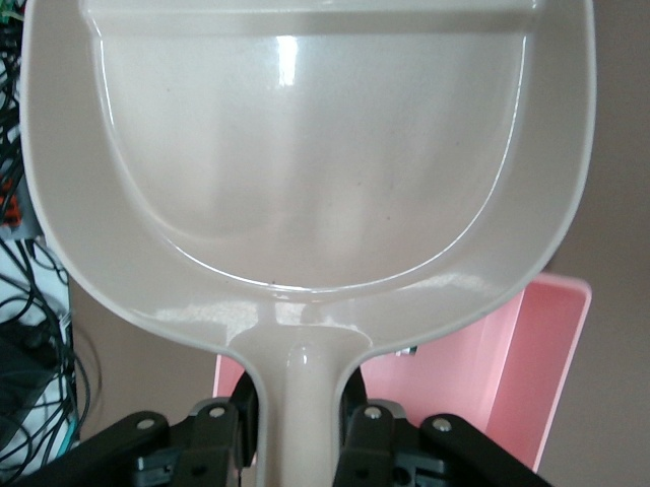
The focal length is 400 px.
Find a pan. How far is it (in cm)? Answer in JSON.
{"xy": [306, 163], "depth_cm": 19.3}
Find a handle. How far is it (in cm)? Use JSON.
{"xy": [299, 407], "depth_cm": 12.9}
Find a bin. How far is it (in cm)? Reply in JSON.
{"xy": [509, 374], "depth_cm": 43.2}
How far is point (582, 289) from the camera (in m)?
0.334
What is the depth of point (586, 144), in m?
0.154
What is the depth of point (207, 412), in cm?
11.7
